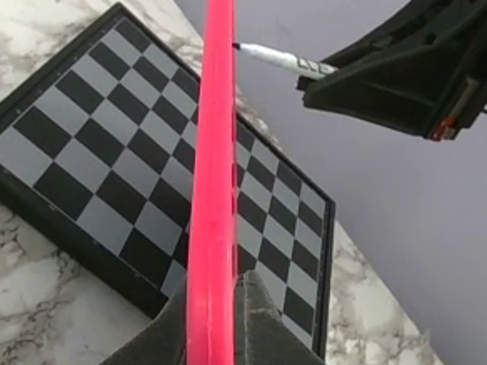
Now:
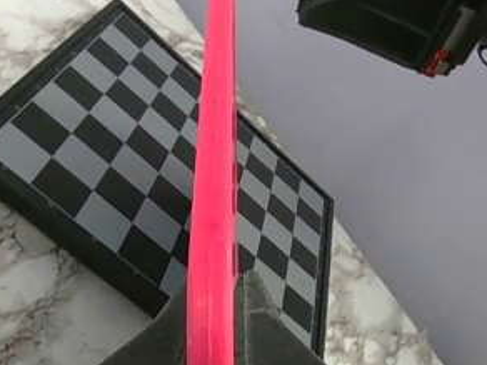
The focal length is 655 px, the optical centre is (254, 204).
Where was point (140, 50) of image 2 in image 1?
[142, 54]
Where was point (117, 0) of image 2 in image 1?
[119, 5]
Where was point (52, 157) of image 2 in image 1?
[54, 161]
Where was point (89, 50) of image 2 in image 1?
[90, 55]
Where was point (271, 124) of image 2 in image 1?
[272, 127]
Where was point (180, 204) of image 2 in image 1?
[181, 207]
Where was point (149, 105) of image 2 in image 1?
[150, 109]
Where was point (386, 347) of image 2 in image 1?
[388, 349]
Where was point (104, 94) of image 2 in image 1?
[105, 98]
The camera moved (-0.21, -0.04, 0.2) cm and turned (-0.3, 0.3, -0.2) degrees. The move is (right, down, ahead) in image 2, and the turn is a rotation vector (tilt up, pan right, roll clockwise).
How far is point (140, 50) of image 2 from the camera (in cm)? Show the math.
Match in image 1: (142, 54)
Lens distortion: small
Without the rotation = (142, 54) rotated by (0.3, -0.3, 0.2) degrees = (139, 50)
Shift in x = 139 − 140 = -1 px, too small to triangulate
Depth by eye ≈ 61.8 cm
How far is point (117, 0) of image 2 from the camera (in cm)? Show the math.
Match in image 1: (119, 5)
Lens distortion: small
Without the rotation = (119, 5) rotated by (0.3, -0.3, 0.2) degrees = (116, 1)
Shift in x = 116 − 117 = -1 px, too small to triangulate
Depth by eye ≈ 64.5 cm
